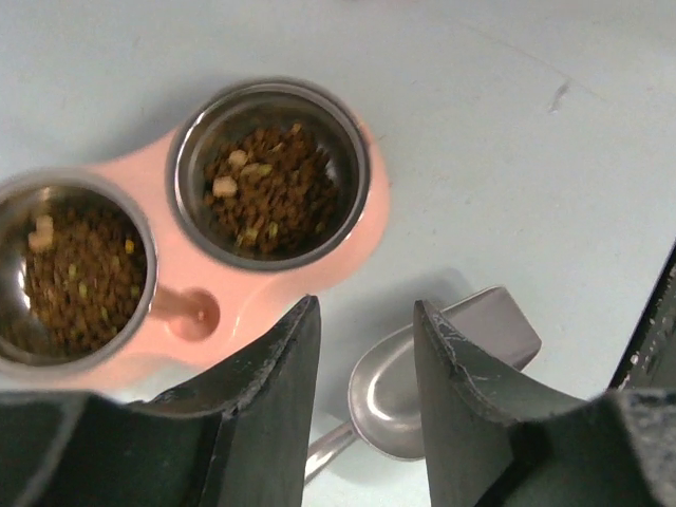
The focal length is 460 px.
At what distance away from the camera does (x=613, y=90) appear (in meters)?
0.35

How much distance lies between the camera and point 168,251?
0.29 metres

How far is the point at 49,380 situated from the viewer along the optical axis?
29.4 cm

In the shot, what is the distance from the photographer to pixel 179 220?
29.7 centimetres

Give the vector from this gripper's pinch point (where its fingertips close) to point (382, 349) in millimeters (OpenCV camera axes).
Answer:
(25, 51, 179)

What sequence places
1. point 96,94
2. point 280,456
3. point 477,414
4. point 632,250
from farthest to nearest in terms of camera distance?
point 96,94 → point 632,250 → point 280,456 → point 477,414

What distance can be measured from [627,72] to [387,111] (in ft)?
0.67

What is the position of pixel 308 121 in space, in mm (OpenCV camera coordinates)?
(-20, -94, 326)

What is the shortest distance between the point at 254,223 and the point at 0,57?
253 mm

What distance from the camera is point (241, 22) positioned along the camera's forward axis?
1.220ft

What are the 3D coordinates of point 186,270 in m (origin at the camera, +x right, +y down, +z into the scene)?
(-0.095, 0.011, 0.292)

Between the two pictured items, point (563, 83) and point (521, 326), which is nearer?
point (521, 326)

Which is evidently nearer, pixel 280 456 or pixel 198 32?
pixel 280 456

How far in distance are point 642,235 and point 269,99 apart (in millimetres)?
300

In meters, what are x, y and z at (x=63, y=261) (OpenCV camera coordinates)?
(-0.182, 0.005, 0.314)

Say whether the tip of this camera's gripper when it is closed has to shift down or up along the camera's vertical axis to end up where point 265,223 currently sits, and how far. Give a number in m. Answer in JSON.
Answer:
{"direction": "up", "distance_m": 0.039}

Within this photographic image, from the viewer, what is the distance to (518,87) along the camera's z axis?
35.7cm

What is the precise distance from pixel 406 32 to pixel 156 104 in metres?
0.21

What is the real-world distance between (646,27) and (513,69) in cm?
12.3

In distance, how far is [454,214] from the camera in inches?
13.56

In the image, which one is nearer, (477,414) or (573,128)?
(477,414)

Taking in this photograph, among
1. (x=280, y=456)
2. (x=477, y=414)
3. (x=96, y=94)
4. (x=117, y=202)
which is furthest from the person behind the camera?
(x=96, y=94)

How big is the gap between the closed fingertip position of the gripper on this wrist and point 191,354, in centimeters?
17.6

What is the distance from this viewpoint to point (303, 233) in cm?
32.3

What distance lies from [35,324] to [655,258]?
1.475ft

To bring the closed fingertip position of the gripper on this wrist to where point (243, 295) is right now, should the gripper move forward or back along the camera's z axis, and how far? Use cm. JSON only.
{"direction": "forward", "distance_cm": 14.0}

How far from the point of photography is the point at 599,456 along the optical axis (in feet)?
0.11
